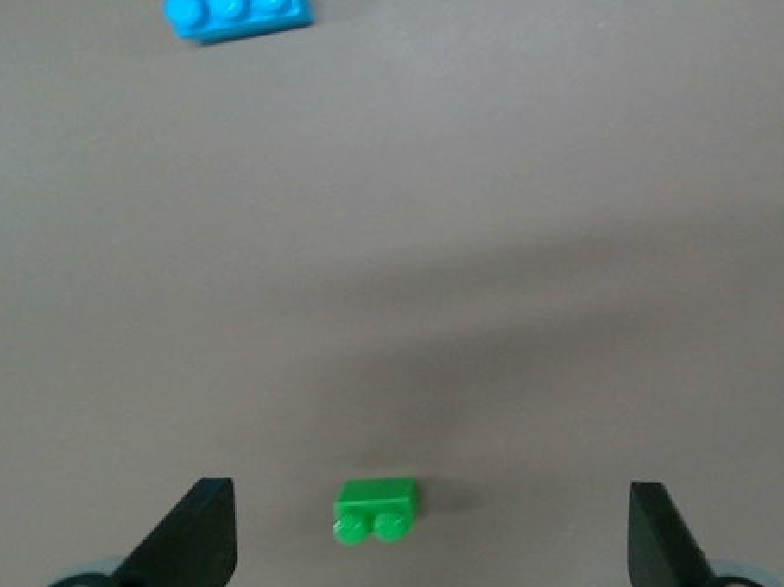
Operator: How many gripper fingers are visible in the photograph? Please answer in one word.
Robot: Two
Operator: In the wrist-mounted camera's frame, is an up or a down shift needed to point at the green two-stud brick at (377, 510)? Answer in a sentence.
Robot: In the wrist camera frame, the gripper points at the green two-stud brick at (377, 510) by going down.
Operator: How far to the left or right of where the gripper is pointing is the green two-stud brick at (377, 510)? Answer in a sentence.
Robot: Measured left/right from the fingertips, the green two-stud brick at (377, 510) sits 7.3 cm to the left.
Operator: Estimate how much forward motion is left before the fingertips draw level with the green two-stud brick at (377, 510). Answer in a sentence.
Robot: Ignoring sideways offset, the green two-stud brick at (377, 510) is ahead of the fingertips along the gripper's pointing direction by 37.6 cm.
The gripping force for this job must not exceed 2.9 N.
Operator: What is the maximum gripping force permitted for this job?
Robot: The maximum permitted gripping force is 2.9 N.
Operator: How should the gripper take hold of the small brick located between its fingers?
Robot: Gently, by its opposite flat sides.
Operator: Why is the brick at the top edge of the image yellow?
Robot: It is blue, not yellow.
